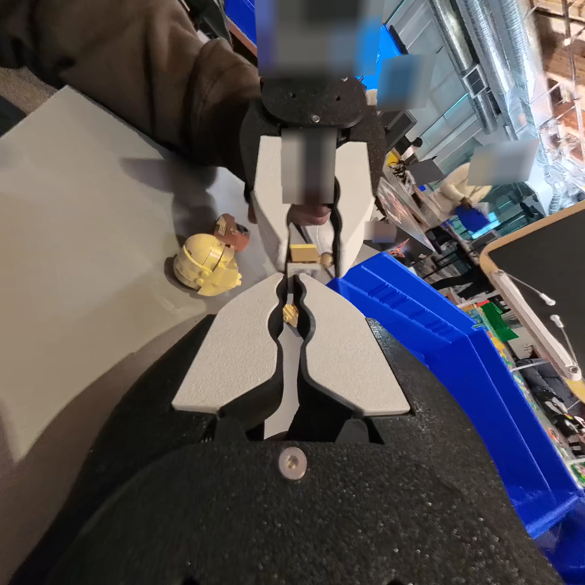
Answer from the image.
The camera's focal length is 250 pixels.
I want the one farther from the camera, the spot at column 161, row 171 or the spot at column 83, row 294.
The spot at column 161, row 171.

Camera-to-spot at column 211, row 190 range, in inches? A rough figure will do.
11 inches.

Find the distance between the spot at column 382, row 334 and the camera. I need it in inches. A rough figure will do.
3 inches.

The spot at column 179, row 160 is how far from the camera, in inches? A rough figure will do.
11 inches.

